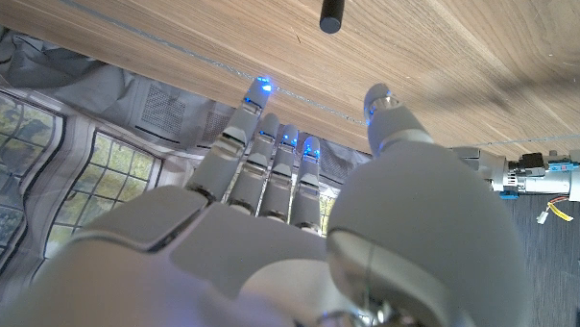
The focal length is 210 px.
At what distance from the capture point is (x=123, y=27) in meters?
0.437

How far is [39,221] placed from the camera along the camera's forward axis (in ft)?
1.647

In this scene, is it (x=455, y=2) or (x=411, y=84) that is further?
(x=411, y=84)

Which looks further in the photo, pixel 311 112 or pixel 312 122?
pixel 312 122

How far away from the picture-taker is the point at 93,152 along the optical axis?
0.583m

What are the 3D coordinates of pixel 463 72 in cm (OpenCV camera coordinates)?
(29.9, -14.4, 36.4)

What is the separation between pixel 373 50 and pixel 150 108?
64.9 centimetres

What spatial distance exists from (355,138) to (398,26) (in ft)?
1.805

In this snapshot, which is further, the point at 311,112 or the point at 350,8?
the point at 311,112

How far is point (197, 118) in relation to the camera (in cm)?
72.7

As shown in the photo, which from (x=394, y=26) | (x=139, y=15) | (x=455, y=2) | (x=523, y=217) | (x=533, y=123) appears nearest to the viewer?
(x=455, y=2)

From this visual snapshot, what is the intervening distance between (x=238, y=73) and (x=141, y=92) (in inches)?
13.83

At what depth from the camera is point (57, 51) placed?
587 mm

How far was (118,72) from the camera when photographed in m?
0.640

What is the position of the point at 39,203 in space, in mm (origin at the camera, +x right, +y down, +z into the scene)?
(-588, 87, 507)

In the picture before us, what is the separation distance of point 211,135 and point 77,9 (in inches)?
15.19

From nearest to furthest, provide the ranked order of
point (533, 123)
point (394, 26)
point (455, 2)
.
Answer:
point (455, 2) → point (394, 26) → point (533, 123)

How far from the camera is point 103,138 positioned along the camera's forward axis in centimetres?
58.2

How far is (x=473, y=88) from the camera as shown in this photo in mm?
402

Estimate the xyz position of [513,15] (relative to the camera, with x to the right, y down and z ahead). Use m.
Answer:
(0.268, -0.163, 0.254)

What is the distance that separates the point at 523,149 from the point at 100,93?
123.4 centimetres

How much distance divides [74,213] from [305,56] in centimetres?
64.2

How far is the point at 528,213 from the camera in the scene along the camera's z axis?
1.510 metres
